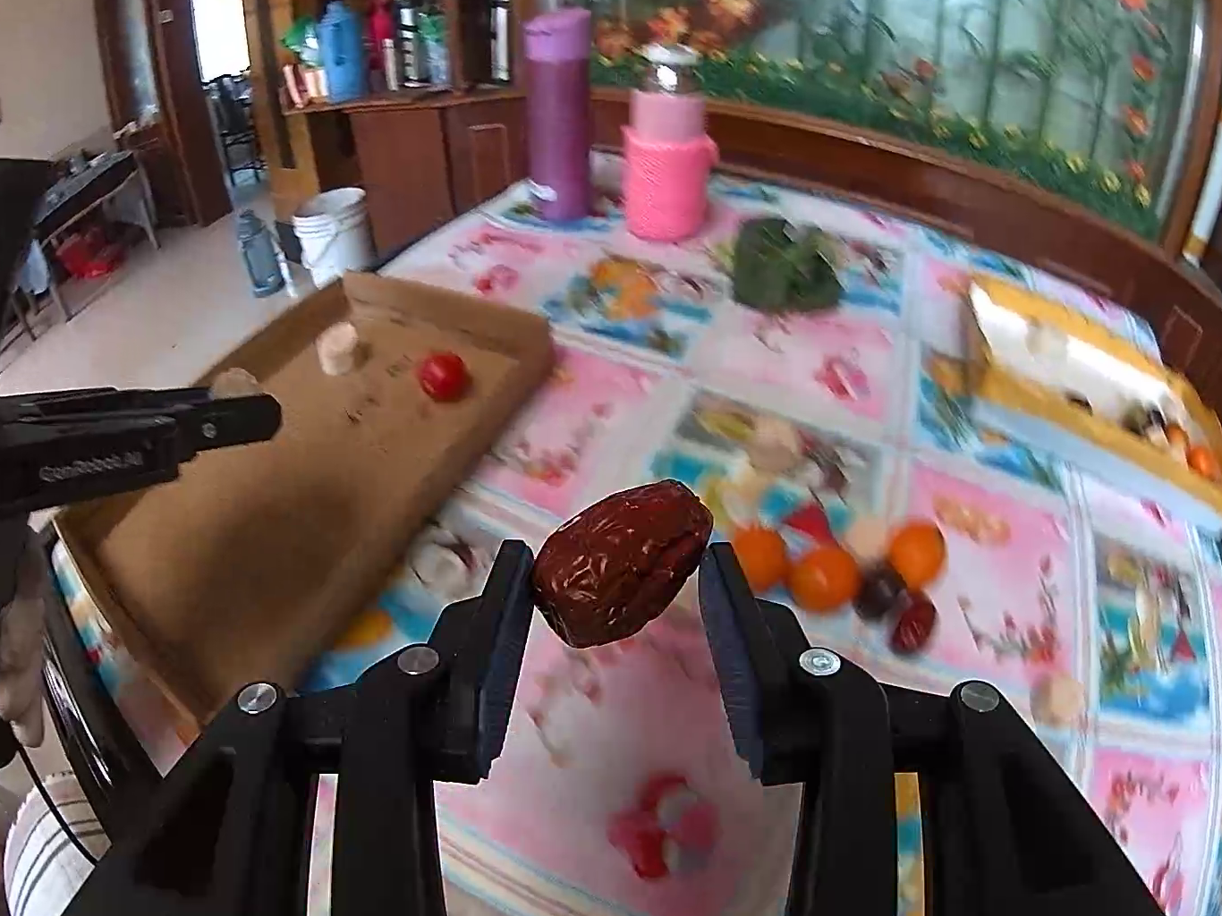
If a cord tied at the lens exactly reached the wrinkled dark date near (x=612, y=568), would it be too short for the purple flask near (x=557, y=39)? yes
Pulling the yellow box near (x=995, y=382) to centre it in the picture: is the leading edge its right or left side? left
If you moved each item into the custom-cut foam slot meant for the other, which would drop in easily, the purple flask or the wrinkled dark date? the wrinkled dark date
Suppose you list the objects from nearest to farthest relative to the camera. Is the purple flask listed later than the wrinkled dark date? yes
